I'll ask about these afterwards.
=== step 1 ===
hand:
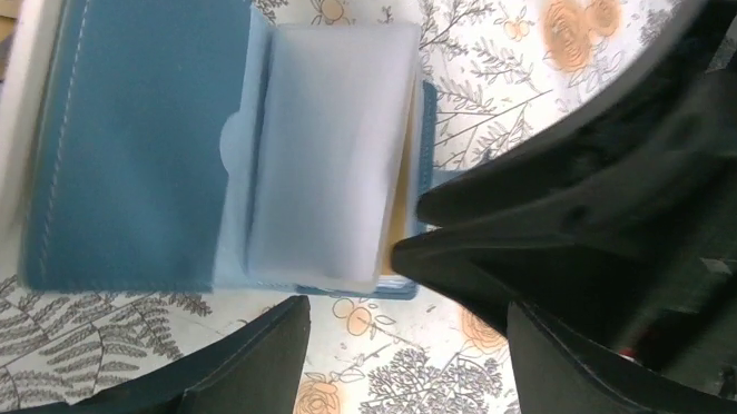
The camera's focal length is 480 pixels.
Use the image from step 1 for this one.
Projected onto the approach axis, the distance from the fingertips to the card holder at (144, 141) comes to 0.017 m.
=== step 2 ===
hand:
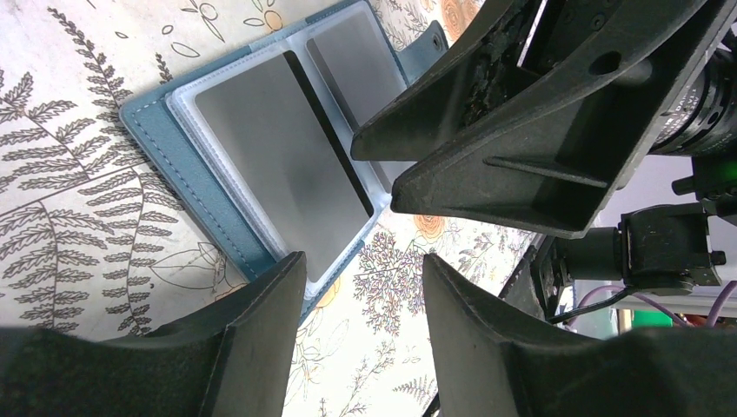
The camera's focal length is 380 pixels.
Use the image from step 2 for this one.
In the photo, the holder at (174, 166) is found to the left of the gripper.
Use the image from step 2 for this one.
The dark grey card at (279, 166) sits 0.051 m from the gripper's fingertips.
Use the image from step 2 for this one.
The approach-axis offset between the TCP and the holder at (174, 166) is 0.007 m.
